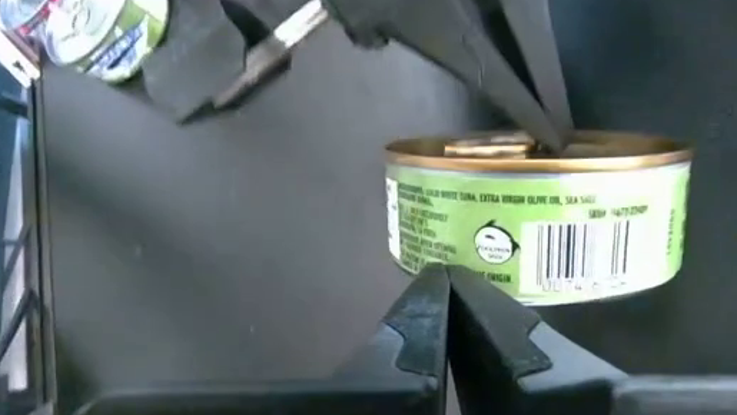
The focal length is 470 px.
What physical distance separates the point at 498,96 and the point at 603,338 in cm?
9.0

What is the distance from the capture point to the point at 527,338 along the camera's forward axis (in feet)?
0.22

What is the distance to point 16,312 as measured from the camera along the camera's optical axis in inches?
12.94

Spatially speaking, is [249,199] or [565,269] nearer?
[565,269]

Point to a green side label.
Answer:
(544, 223)

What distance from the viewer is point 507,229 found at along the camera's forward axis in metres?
0.12

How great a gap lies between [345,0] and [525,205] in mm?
76

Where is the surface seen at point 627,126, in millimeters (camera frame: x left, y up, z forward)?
(-98, 31, 167)

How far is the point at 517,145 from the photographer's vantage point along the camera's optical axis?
161 millimetres

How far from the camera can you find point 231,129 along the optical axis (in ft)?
0.90

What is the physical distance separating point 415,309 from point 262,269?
16.9 cm

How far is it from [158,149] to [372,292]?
0.607ft

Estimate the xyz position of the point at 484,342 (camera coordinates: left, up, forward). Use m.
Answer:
(-0.018, -0.021, 0.072)

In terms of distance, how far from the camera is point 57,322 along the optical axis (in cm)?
30.7

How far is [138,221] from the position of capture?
0.29 metres

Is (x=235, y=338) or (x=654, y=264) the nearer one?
(x=654, y=264)

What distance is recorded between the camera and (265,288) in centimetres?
23.2

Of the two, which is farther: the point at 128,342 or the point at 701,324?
the point at 128,342

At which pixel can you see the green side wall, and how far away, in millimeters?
(500,209), 117 millimeters
